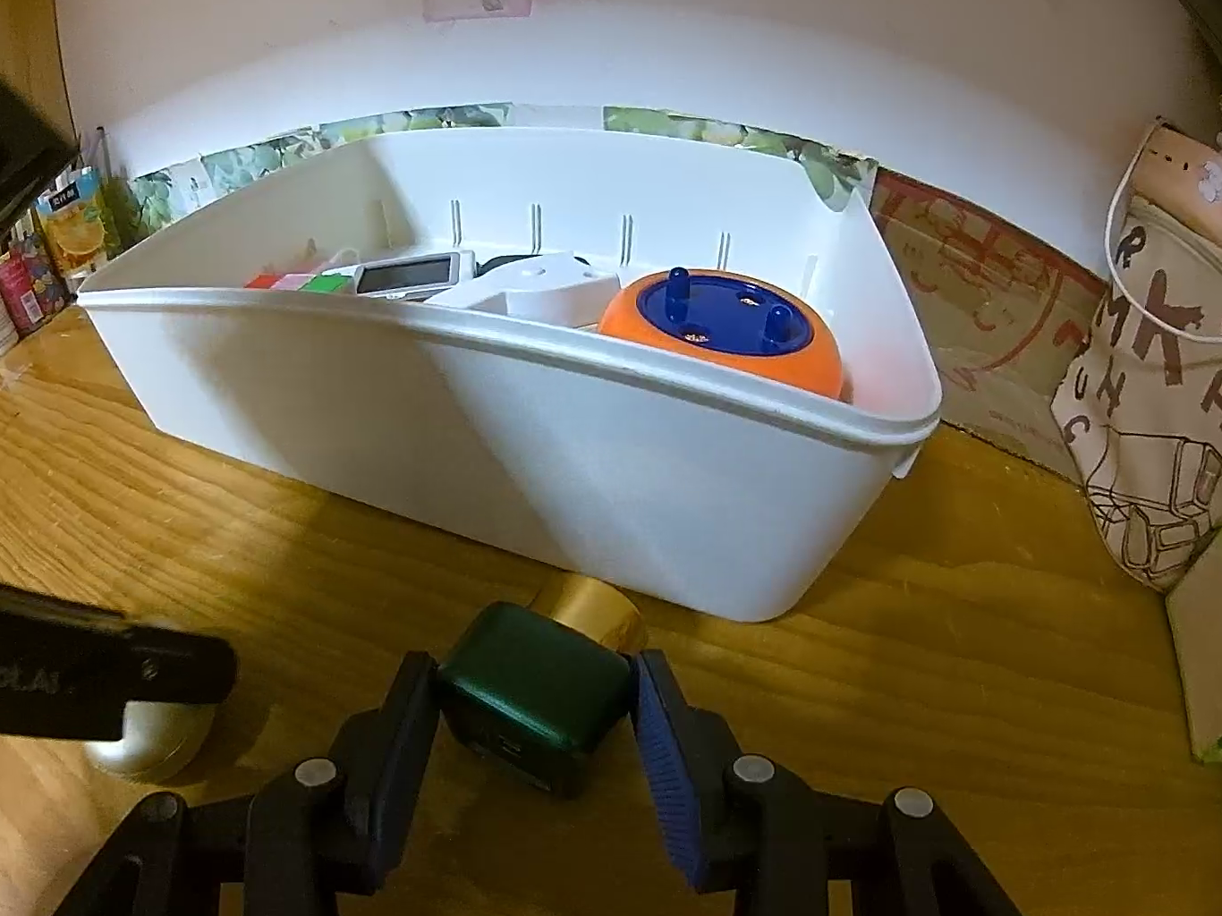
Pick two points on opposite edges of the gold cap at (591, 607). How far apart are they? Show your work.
Real size ≈ 2.6 cm
Edges: (547, 585), (642, 633)
Size in pixels = √((642 - 547)² + (633 - 585)²) = 106 px
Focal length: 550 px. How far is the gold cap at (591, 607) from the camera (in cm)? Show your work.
Distance from the camera = focal length × real size / size in pixels = 550 × 2.6 / 106 = 13.5 cm
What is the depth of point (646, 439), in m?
0.11
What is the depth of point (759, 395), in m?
0.09
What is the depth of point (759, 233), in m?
0.26
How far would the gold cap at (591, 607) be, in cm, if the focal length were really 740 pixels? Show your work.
Distance from the camera = focal length × real size / size in pixels = 740 × 2.6 / 106 = 18.2 cm
